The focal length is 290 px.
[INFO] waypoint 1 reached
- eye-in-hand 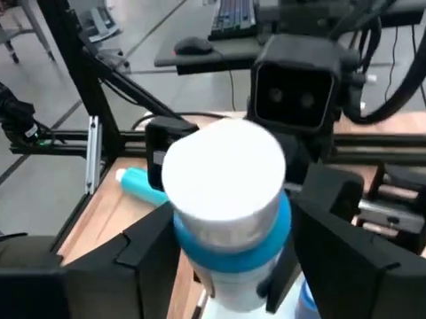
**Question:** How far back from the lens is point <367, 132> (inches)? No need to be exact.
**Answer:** 22 inches

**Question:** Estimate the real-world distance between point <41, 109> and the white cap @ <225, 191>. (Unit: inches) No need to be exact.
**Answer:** 121 inches

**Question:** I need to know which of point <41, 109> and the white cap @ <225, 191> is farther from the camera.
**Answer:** Point <41, 109>

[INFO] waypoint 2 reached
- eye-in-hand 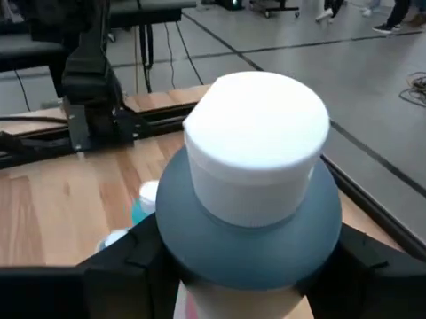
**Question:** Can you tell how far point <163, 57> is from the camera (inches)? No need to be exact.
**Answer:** 121 inches

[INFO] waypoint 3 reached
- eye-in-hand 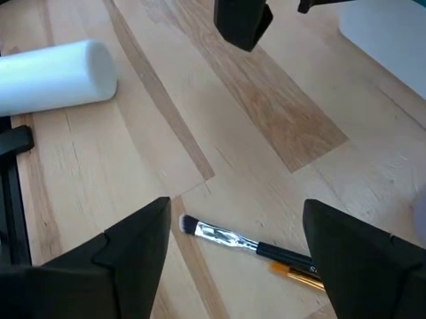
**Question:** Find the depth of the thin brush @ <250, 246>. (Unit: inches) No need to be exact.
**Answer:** 7 inches

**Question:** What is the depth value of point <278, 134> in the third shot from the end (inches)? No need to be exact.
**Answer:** 7 inches

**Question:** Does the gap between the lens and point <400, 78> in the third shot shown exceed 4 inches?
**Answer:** Yes

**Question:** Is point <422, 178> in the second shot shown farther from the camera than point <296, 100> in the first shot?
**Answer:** Yes

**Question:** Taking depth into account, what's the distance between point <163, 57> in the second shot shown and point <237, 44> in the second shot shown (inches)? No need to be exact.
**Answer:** 40 inches

